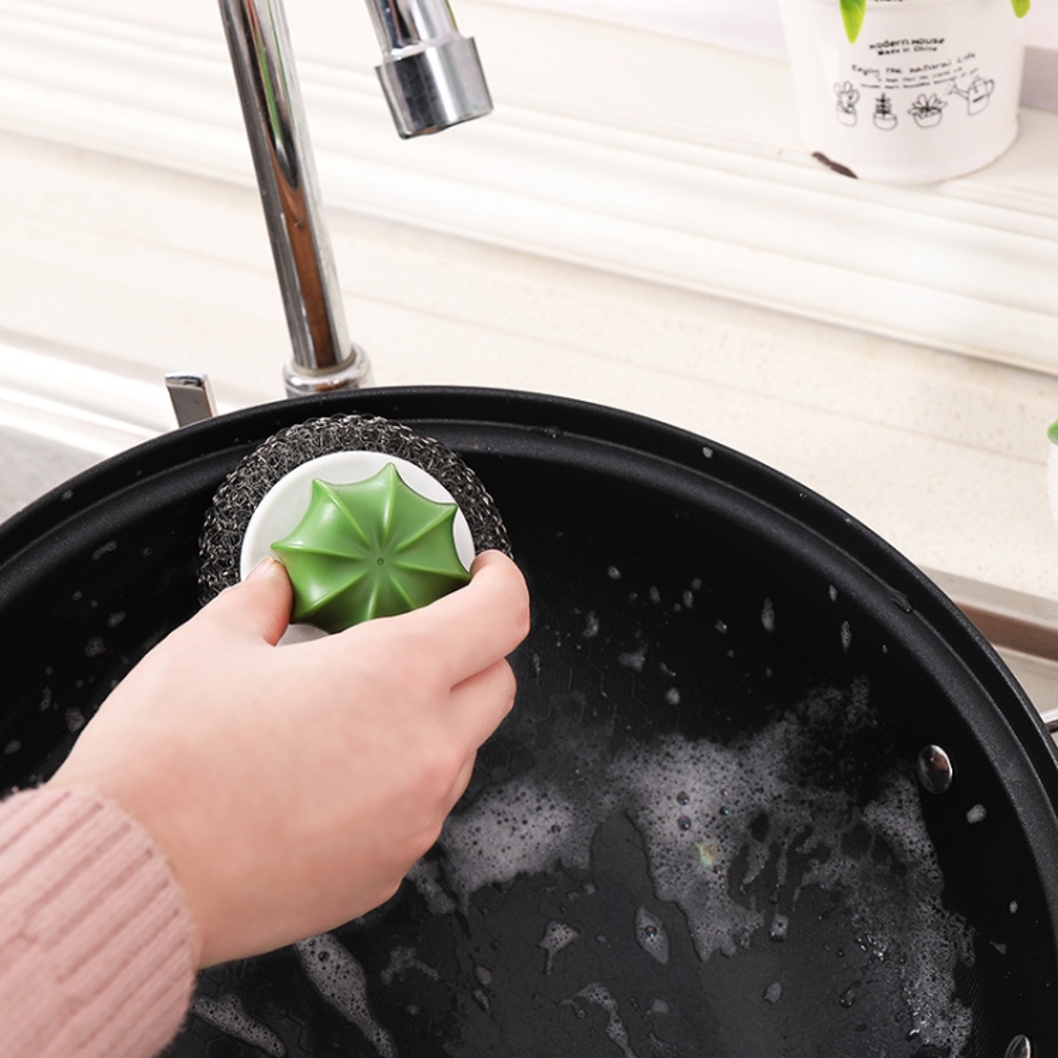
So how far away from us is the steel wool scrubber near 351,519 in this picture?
19.0 inches
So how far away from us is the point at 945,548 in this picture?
22.9 inches
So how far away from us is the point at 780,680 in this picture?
21.6 inches
